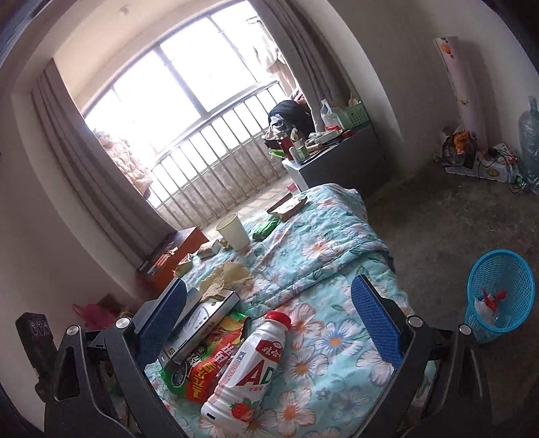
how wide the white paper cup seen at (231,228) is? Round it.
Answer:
Around 6 centimeters, I'd say.
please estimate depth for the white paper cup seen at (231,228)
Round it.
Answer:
It's about 53 centimeters away.
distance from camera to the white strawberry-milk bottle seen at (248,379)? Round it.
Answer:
21 centimeters, roughly.
